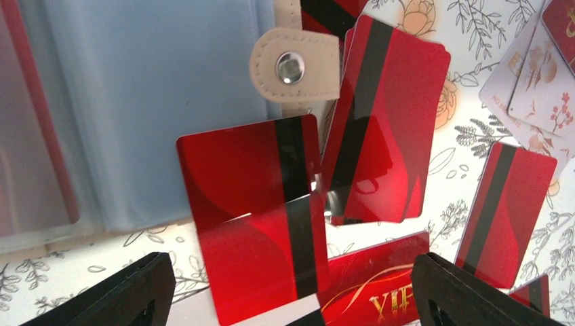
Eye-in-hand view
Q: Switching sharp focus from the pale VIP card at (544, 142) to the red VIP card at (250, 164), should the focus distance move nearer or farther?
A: nearer
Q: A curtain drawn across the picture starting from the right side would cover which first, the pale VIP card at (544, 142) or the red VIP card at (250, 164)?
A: the pale VIP card
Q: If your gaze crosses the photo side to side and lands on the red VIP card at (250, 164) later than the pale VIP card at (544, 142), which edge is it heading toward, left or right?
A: left
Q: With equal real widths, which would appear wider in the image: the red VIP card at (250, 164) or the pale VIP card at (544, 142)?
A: the red VIP card
